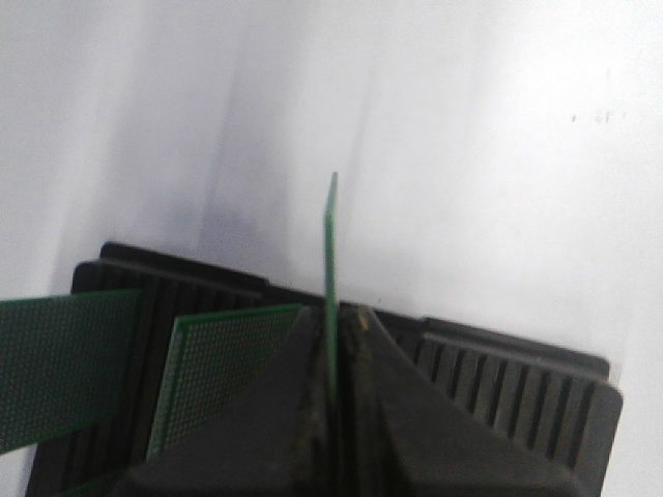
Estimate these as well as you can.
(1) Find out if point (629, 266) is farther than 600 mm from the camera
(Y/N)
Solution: N
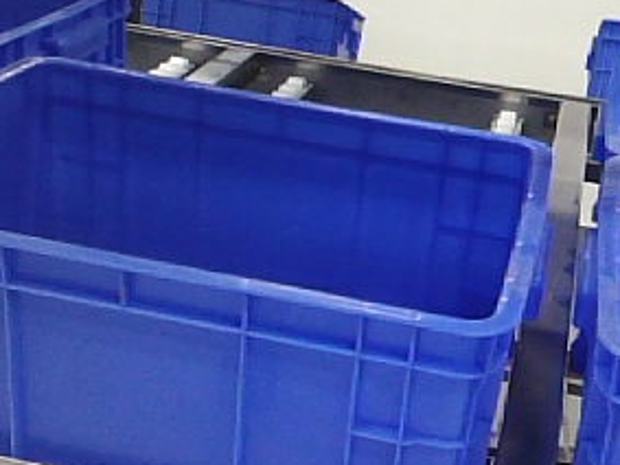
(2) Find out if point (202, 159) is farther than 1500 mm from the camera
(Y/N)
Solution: N
